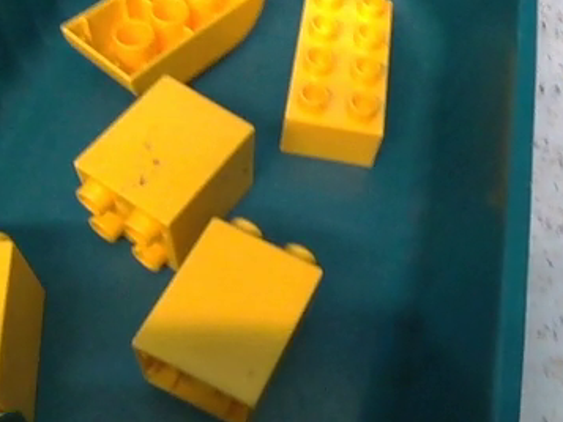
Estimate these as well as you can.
Tell me the distance from the viewpoint to the surface at (19, 106).
Answer:
approximately 0.208 m
what depth is the teal tub near (508, 148) at
Answer:
approximately 0.143 m
Tell me if the surface at (335, 238) is farther away than the surface at (448, 381). Reply YES or NO.
Answer:
YES
How far from the camera would you say the surface at (208, 295) is?
Answer:
approximately 0.151 m
Kindly provide the distance between the teal tub near (508, 148) and the surface at (448, 381).
Answer:
approximately 0.057 m
Can you tell how far the surface at (218, 51) is from the camera?
Answer:
approximately 0.219 m
How far into the scene is the surface at (49, 235), counting from the camera?
Answer:
approximately 0.188 m
